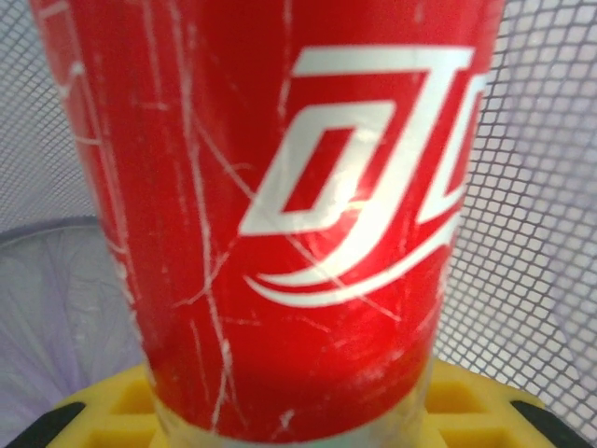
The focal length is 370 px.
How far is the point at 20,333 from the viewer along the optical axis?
0.23 meters

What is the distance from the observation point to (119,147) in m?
0.05

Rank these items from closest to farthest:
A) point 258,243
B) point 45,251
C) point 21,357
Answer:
1. point 258,243
2. point 21,357
3. point 45,251

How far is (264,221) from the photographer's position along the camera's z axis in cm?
4.6

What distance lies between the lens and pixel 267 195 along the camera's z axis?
45mm

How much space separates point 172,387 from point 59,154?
0.899ft

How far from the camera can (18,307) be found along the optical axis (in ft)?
0.76

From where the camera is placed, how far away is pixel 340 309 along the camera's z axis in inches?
2.00

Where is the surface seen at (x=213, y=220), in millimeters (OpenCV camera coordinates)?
(-10, -1, 46)

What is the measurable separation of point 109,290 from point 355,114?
0.26m

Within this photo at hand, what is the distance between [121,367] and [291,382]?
234 mm

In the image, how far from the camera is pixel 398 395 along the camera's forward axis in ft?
0.21

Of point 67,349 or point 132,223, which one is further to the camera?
point 67,349

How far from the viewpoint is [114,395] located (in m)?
0.07

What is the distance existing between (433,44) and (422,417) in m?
0.06

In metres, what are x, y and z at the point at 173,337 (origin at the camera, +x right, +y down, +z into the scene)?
(-0.018, 0.017, 0.054)

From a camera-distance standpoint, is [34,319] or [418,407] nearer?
[418,407]
